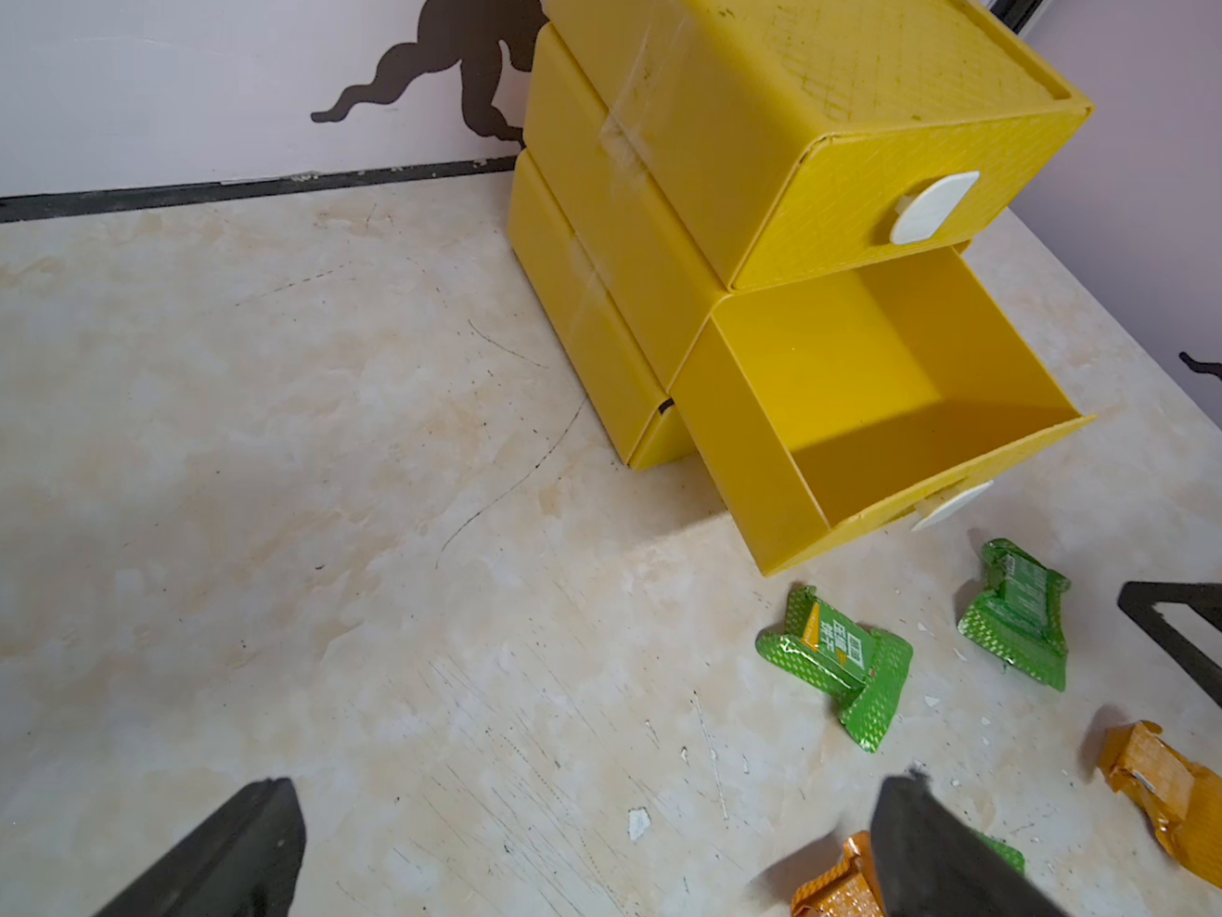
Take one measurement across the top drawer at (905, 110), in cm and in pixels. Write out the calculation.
Real size ≈ 21.9 cm
Opposite edges: (611, 110), (1089, 110)
Size in the image = 1089 − 611 = 478 px
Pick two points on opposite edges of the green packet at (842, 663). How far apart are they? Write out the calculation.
Real size ≈ 7.6 cm
Opposite edges: (785, 621), (897, 703)
Size in the image = √((897 − 785)² + (703 − 621)²) = 139 px
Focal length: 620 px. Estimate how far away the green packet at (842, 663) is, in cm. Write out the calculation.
Depth = focal length × real size ÷ size in the image = 620 × 7.6 ÷ 139 = 33.9 cm
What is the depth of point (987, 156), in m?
0.278
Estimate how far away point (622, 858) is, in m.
0.294
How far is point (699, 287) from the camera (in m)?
0.281
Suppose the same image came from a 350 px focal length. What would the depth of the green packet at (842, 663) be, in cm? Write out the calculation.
Depth = focal length × real size ÷ size in the image = 350 × 7.6 ÷ 139 = 19.1 cm
